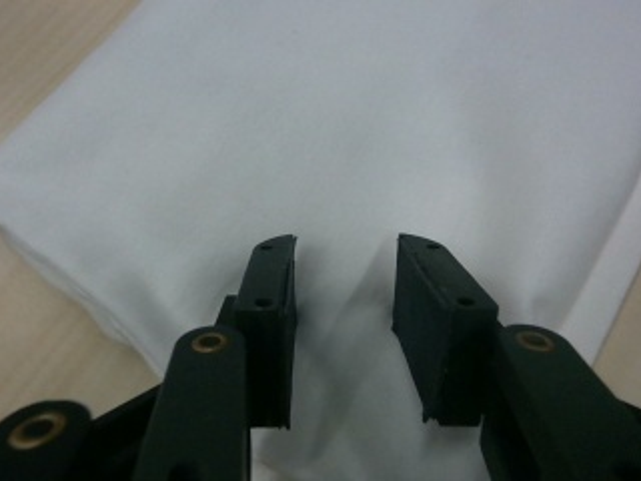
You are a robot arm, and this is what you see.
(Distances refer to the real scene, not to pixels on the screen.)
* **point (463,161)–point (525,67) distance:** 6 cm.
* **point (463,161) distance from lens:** 15 cm.
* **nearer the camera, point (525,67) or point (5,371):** Point (5,371).
